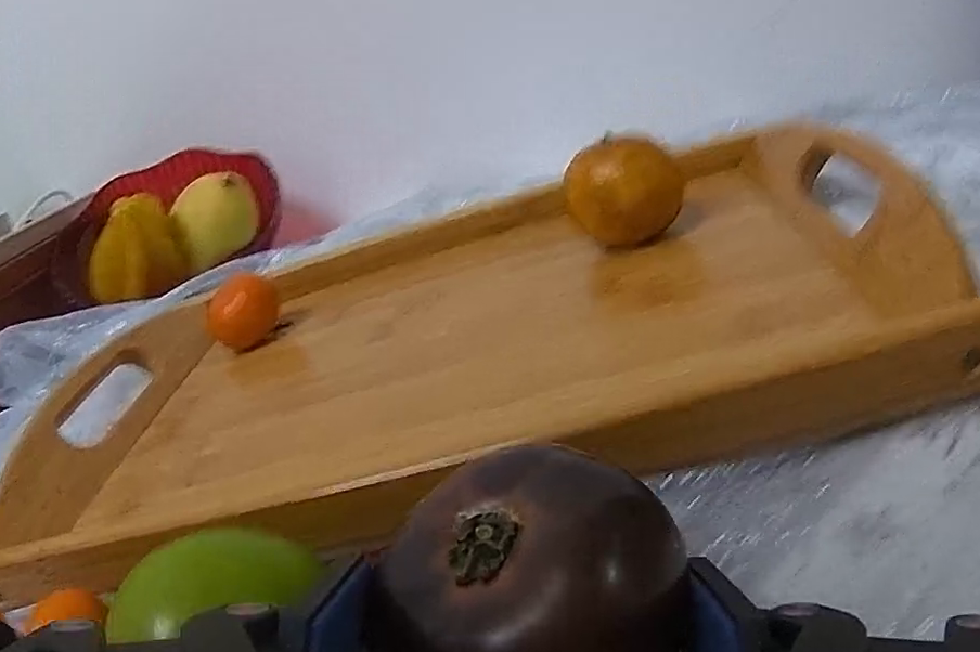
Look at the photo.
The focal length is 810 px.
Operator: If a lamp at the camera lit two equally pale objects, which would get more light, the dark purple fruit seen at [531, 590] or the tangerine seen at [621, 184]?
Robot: the dark purple fruit
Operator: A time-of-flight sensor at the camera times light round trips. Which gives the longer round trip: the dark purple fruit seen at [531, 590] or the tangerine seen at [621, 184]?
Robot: the tangerine
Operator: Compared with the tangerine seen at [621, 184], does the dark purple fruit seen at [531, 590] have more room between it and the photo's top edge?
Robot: yes
